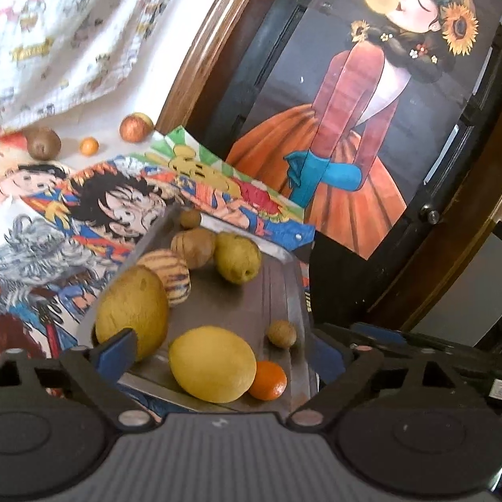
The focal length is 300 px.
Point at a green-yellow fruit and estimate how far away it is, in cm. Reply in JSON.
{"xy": [212, 364], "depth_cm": 18.4}
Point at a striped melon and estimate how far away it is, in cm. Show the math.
Position in the image: (166, 263)
Edge pixels: (151, 251), (187, 296)
Size in the image = √((187 − 151)² + (296 − 251)²) = 58 px
True size ≈ 4.9 cm
Depth = focal length × true size / size in the image = 300 × 4.9 / 58 = 25.3 cm
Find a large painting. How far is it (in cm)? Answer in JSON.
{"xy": [363, 98], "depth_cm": 71.1}
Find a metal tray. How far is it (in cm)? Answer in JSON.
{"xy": [274, 296], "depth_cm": 35.3}
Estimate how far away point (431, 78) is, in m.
0.61
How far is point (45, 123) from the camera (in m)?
0.40
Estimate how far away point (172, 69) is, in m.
0.60
